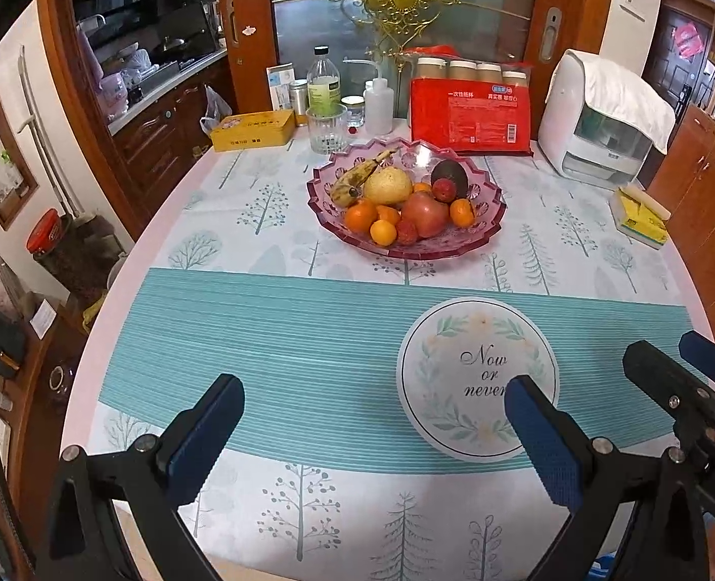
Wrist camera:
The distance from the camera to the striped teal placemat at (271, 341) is 35 cm.
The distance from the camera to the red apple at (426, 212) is 40 cm.
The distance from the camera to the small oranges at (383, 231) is 39 cm.
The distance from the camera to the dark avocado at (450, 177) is 42 cm.
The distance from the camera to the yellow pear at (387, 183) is 42 cm.
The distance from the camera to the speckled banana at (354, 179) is 43 cm.
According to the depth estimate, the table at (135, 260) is 44 cm from the camera.
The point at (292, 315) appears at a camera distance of 38 cm.
